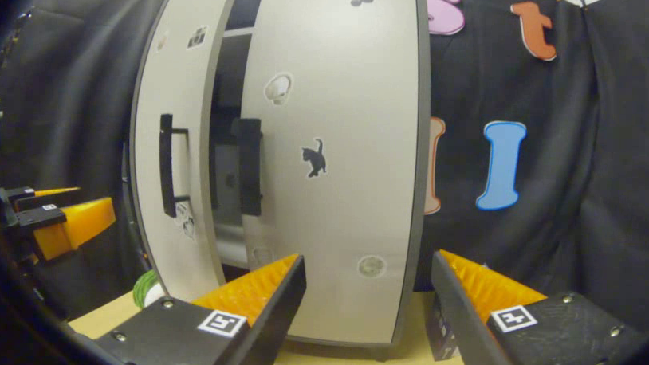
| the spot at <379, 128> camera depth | 336mm |
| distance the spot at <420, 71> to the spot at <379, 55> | 64mm |
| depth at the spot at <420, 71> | 306mm |
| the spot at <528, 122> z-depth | 589mm |
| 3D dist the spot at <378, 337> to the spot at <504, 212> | 593mm |
